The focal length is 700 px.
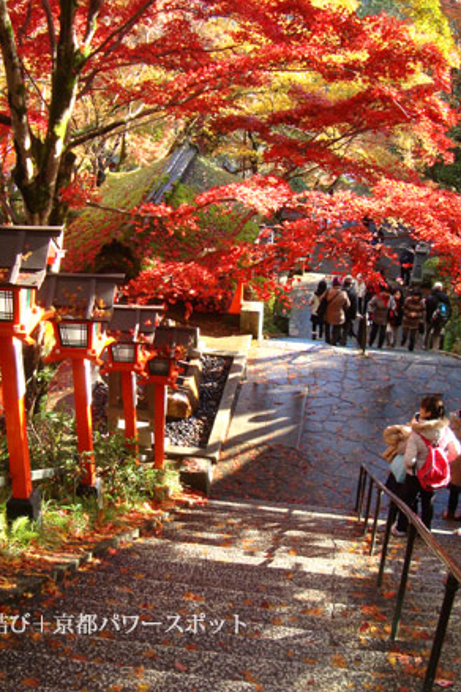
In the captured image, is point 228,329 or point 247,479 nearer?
point 247,479

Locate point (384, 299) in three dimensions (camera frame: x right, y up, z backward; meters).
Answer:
(3.37, 1.01, -15.72)

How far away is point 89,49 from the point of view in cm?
782

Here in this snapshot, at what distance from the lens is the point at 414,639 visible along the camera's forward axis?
466 centimetres

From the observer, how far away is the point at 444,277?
23.1m

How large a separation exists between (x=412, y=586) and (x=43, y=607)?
3.14 metres

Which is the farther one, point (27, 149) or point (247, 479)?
point (247, 479)

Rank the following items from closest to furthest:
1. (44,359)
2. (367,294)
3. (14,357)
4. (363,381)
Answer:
(14,357)
(44,359)
(363,381)
(367,294)

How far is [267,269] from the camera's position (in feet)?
34.3

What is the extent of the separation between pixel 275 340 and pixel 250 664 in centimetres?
1224

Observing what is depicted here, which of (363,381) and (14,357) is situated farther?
(363,381)

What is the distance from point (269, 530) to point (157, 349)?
2.58 m

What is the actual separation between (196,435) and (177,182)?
30.2ft

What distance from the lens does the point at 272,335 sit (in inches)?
669

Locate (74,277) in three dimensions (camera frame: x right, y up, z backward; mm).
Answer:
(-1479, 650, -6686)

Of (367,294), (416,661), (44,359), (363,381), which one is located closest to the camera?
(416,661)

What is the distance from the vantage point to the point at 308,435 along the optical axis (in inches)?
468

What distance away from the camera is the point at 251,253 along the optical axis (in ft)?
35.8

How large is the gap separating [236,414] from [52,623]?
821cm

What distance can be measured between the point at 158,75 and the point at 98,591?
39.0 ft

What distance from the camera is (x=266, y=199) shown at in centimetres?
944

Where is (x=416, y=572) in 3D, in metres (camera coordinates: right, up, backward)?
(1.79, -2.18, -6.74)

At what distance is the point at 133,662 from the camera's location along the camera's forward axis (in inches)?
160
